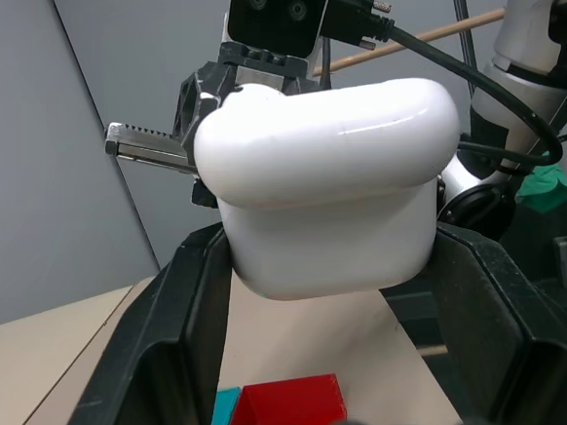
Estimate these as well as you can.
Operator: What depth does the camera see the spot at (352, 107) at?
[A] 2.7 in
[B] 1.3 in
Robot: A
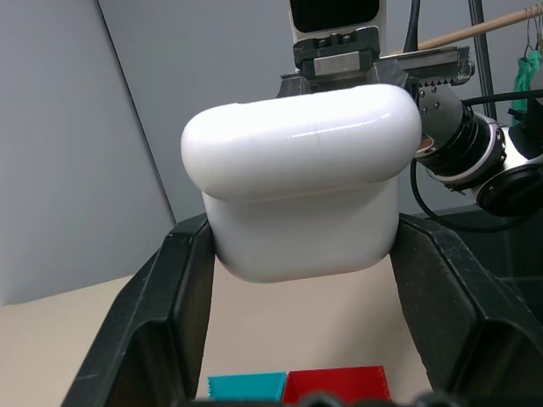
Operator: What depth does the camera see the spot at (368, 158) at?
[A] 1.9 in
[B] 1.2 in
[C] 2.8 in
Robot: C
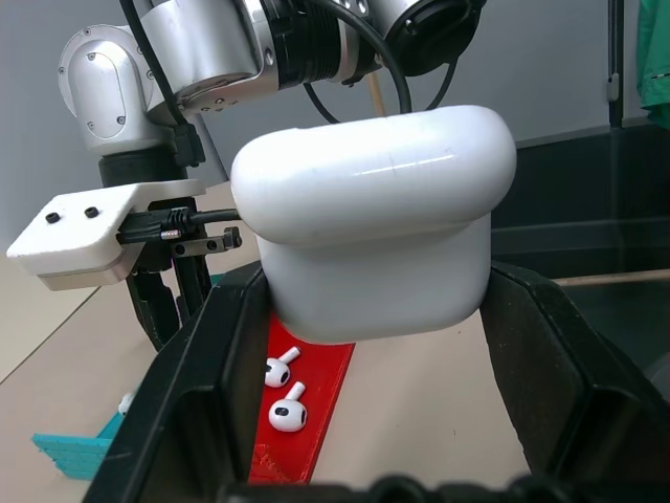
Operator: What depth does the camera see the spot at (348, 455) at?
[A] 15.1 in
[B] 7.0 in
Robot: B
